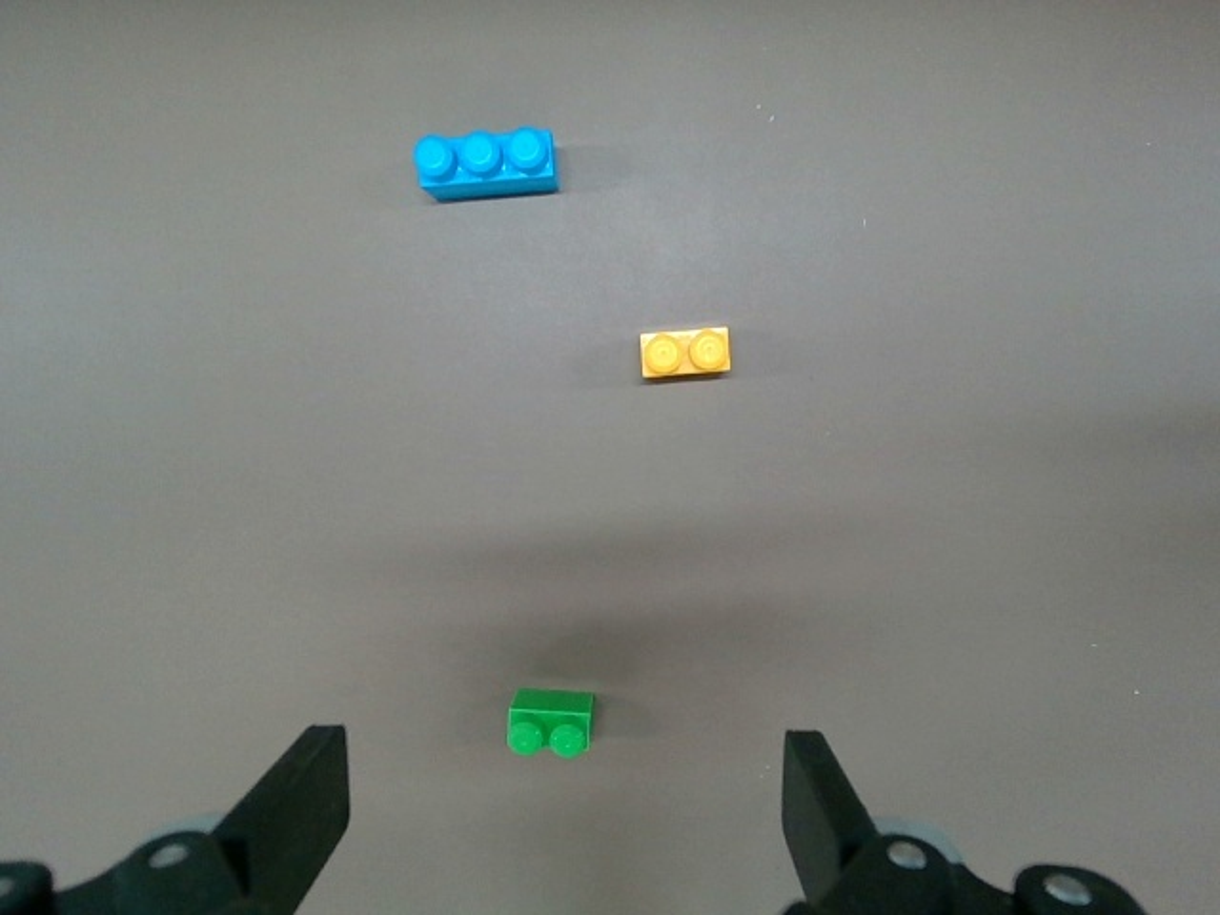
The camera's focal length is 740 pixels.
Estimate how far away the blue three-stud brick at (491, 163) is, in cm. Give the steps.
Real size ≈ 9.3 cm
Endpoints: (417, 171), (554, 157)
Size in the image = √((554 − 417)² + (171 − 157)²) = 138 px
Distance from the camera = focal length × real size ÷ size in the image = 740 × 9.3 ÷ 138 = 49.9 cm
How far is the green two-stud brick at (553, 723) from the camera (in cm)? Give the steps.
Real size ≈ 6.4 cm
Endpoints: (507, 720), (591, 726)
Size in the image = √((591 − 507)² + (726 − 720)²) = 84 px
Distance from the camera = focal length × real size ÷ size in the image = 740 × 6.4 ÷ 84 = 56.4 cm
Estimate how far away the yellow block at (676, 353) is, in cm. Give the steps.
Real size ≈ 6.3 cm
Endpoints: (640, 356), (729, 349)
Size in the image = √((729 − 640)² + (356 − 349)²) = 89 px
Distance from the camera = focal length × real size ÷ size in the image = 740 × 6.3 ÷ 89 = 52.4 cm
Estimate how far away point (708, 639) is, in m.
0.59
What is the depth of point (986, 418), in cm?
56.3
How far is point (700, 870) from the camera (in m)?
0.62
